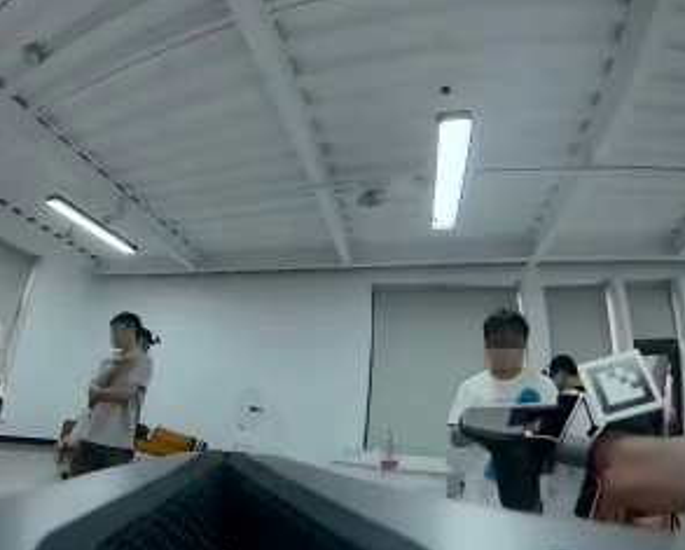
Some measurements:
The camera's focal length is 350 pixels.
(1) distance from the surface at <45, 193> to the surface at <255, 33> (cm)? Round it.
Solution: About 302 cm.
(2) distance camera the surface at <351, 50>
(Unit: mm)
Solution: About 1773 mm.
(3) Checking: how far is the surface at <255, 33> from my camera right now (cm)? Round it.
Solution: About 146 cm.
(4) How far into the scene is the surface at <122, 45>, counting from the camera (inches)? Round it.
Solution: About 60 in.
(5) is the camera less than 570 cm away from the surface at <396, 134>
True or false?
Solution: True.
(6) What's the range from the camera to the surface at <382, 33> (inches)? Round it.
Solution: About 67 in.
